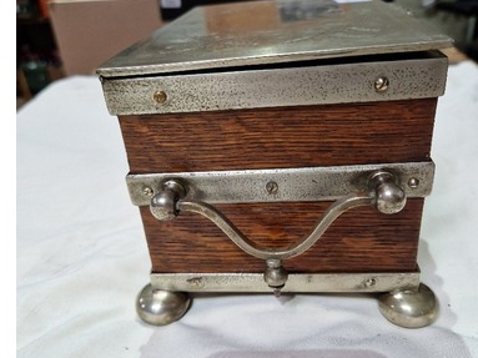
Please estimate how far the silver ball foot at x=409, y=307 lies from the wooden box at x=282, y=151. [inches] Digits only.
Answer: 4.0
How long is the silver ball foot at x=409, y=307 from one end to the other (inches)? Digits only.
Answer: 1.2
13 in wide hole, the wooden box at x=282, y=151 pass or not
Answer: Yes.
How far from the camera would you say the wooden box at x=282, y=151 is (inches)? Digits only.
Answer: 9.3
